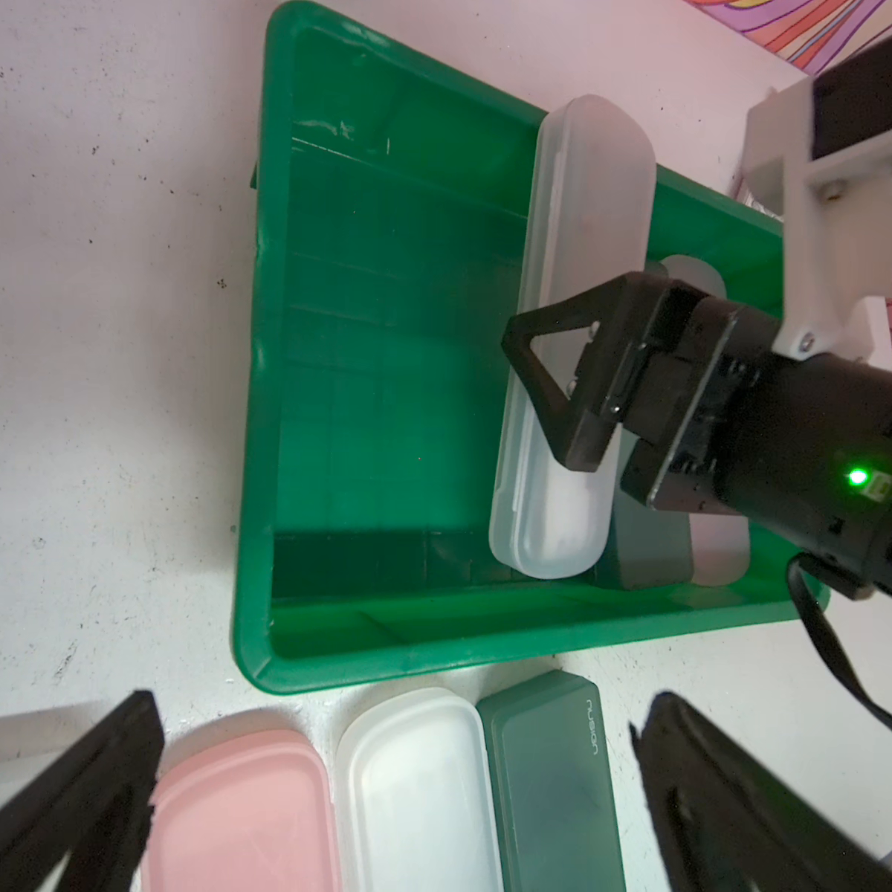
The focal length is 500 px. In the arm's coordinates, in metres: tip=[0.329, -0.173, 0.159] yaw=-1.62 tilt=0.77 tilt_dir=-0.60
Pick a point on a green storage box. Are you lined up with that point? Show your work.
Green storage box: at (553, 794)
Spot straight below the gripper: (275, 626)
Error right in the image ≈ 0.155 m
Error up in the image ≈ -0.096 m
Image right, in the arm's axes = (cos(yaw), sin(yaw)) = (cos(-1.62), sin(-1.62)) = (-0.049, -0.999)
Image up, in the arm's axes = (-sin(yaw), cos(yaw)) = (0.999, -0.049)
Move = error right × image right + error up × image up = 0.155 × (-0.049, -0.999) + (-0.096) × (0.999, -0.049) = (-0.103, -0.150) m
New position = tip + move = (0.329, -0.173) + (-0.103, -0.150) = (0.226, -0.323) m
Length of the move = √((-0.103)² + (-0.150)²) = 0.182 m
Lined up (within 0.02 m)? 0.182 ≥ 0.02, so no
